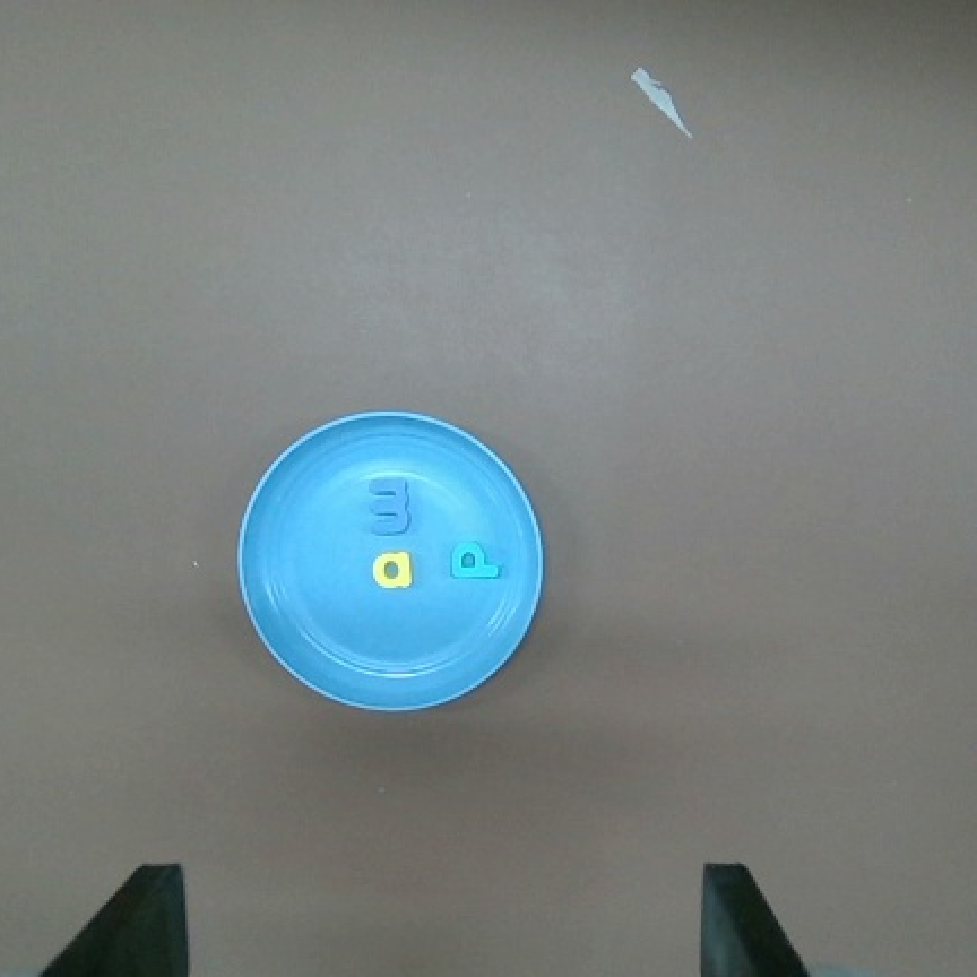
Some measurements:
Along the gripper's forward direction, how far do the fingertips have left to the blue plate at (392, 564) (cm)? Leave out the unit.
42.4
How far does the blue plate at (392, 564) sit to either side of the jaws (cm)? Leave out the unit. Count left as positive.
6.4
